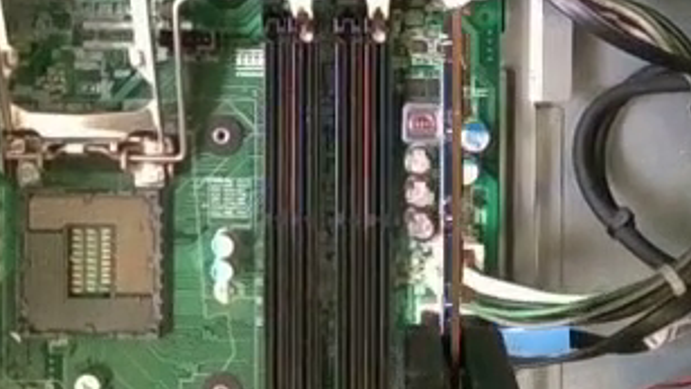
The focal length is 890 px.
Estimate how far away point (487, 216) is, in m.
0.259
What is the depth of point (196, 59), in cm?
25.8
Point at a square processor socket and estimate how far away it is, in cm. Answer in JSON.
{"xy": [91, 270], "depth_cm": 25.8}
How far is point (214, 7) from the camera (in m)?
0.258
